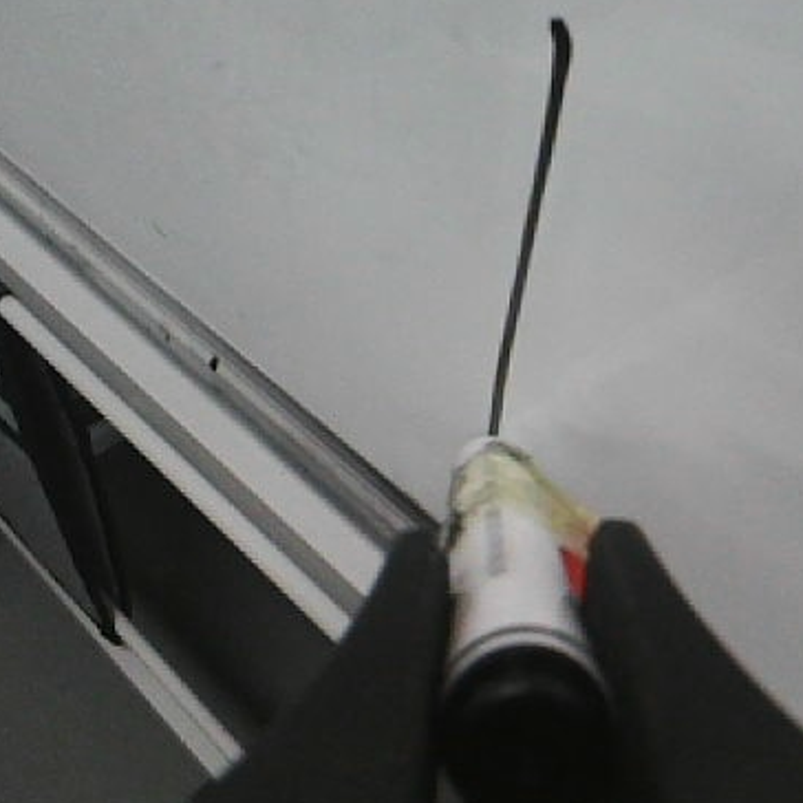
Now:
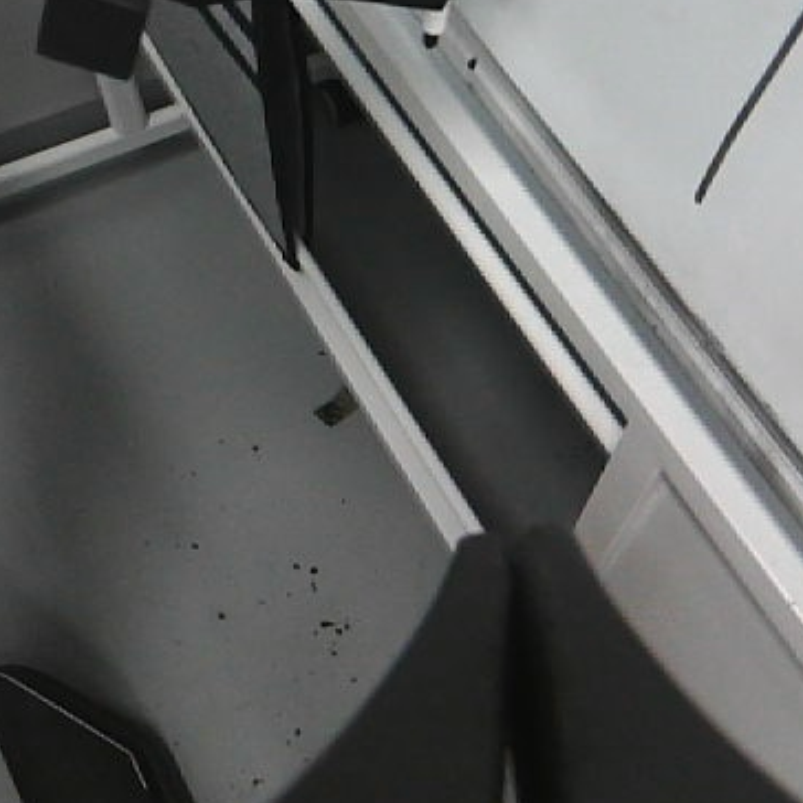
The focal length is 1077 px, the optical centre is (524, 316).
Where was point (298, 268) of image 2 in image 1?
[119, 641]
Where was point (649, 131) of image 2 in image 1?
[412, 390]
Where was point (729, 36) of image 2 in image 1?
[459, 255]
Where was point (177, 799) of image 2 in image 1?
out of view
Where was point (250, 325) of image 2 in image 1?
[100, 715]
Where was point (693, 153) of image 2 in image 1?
[465, 403]
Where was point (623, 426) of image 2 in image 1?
hidden
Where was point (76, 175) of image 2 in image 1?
out of view
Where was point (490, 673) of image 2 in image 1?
on the gripper
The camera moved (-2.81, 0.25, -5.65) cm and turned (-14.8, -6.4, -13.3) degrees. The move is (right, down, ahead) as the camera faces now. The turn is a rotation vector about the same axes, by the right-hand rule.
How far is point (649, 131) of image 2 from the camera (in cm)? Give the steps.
Same point in image 1: (412, 390)
Lens distortion: small
Without the rotation = (412, 390) rotated by (14.8, 6.4, 13.3) degrees = (550, 98)
Shift in x = 550 - 649 = -99 px
Pixels from centre = 550 - 524 = 26 px
Depth = (focal length * move right - pixels from centre * move ahead) / shift = (1077 * (-2.81) - 26 * (-5.65)) / (-99) = (-3026.37 - (-146.9)) / (-99) = -2879.47 / (-99) = 29.1 cm
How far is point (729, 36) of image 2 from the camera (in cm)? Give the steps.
Same point in image 1: (459, 255)
Lens distortion: small
Without the rotation = (459, 255) rotated by (14.8, 6.4, 13.3) degrees = (629, -33)
Shift in x = 629 - 729 = -100 px
Pixels from centre = 629 - 524 = 105 px
Depth = (focal length * move right - pixels from centre * move ahead) / shift = (1077 * (-2.81) - 105 * (-5.65)) / (-100) = (-3026.37 - (-593.25)) / (-100) = -2433.12 / (-100) = 24.3 cm
